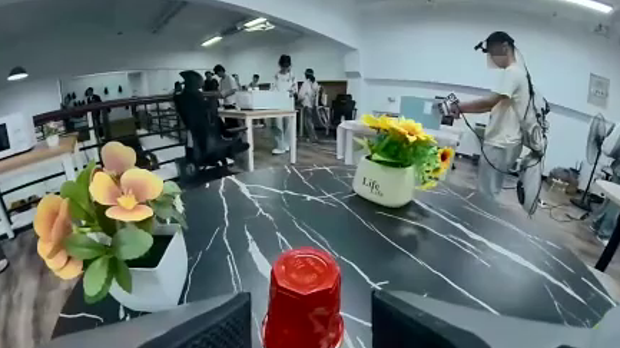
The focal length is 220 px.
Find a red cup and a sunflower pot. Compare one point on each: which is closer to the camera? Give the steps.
Red cup: at (304, 325), depth ≈ 13.8 cm
Sunflower pot: at (384, 185), depth ≈ 40.2 cm
Compare the depths: 13.8 < 40.2
Closer: red cup
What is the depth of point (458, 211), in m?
0.41
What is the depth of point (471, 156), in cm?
384.0
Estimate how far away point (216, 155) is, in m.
2.02
